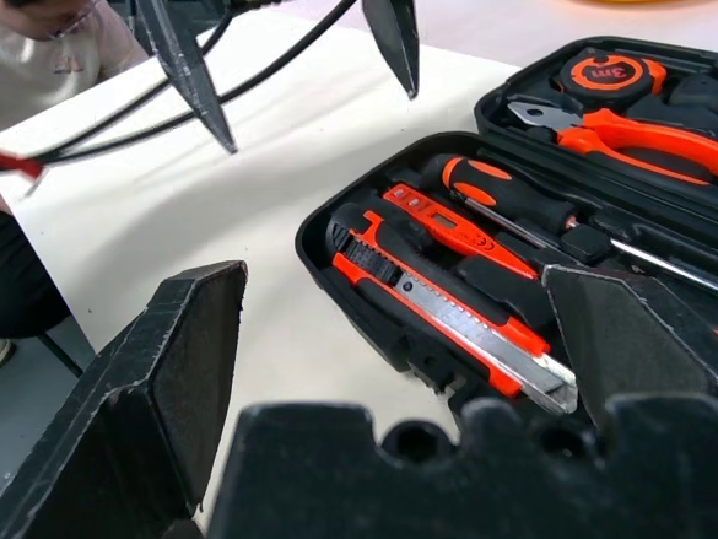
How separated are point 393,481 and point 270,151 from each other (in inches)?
14.54

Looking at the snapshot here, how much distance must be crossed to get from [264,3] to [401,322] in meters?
0.15

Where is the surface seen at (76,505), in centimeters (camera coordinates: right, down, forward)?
(-3.1, 2.6, 5.4)

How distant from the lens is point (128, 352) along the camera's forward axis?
0.207 ft

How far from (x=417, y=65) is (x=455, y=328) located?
112 millimetres

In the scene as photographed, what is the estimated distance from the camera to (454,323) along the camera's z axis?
219mm

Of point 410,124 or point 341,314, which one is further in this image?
point 410,124

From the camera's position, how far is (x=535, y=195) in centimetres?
25.8

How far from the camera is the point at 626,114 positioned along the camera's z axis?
288mm

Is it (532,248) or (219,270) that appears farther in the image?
(532,248)

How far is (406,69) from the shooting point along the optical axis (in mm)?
192

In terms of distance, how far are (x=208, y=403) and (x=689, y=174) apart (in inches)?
10.52

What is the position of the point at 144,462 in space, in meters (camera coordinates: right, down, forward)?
(-0.027, 0.024, 0.062)

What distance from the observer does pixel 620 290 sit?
0.249 ft

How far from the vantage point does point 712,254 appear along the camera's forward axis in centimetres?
20.9

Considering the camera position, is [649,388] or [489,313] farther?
[489,313]

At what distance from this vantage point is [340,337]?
0.834 ft

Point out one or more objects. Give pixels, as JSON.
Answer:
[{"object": "person", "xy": [37, 44]}]
